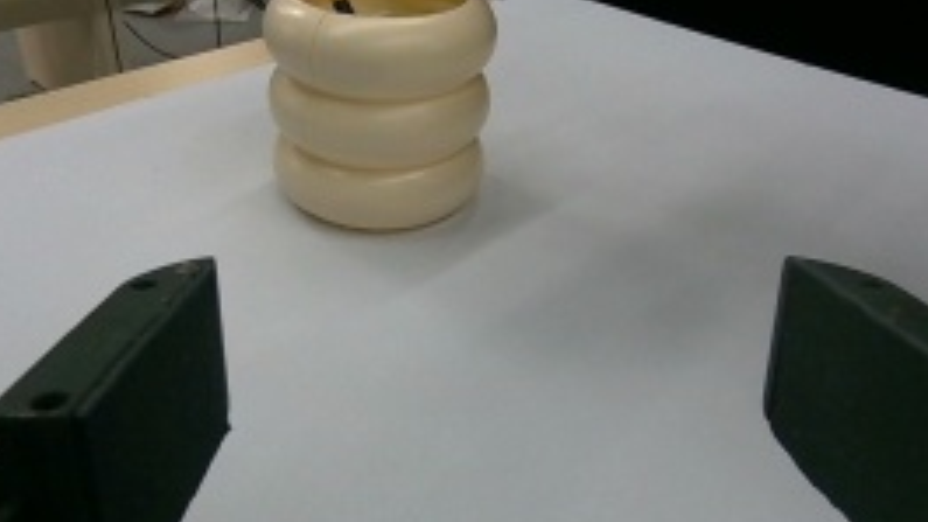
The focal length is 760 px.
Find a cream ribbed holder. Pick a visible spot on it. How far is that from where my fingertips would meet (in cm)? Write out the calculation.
Where the fingertips would meet: pixel (502, 299), depth ≈ 11.4 cm
Cream ribbed holder: pixel (379, 89), depth ≈ 30.8 cm
Ahead = object depth - fingertip depth = 30.8 - 11.4 = 19.4 cm
Right of the fingertips ≈ -3.3 cm
Down from the fingertips ≈ -7.2 cm
Distance = sqrt(ahead^2 + right^2 + down^2) = sqrt(19.4^2 + (-3.3)^2 + (-7.2)^2) = 21.0 cm
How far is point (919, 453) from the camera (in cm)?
7.4
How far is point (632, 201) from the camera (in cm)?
39.1
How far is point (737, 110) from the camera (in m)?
0.498
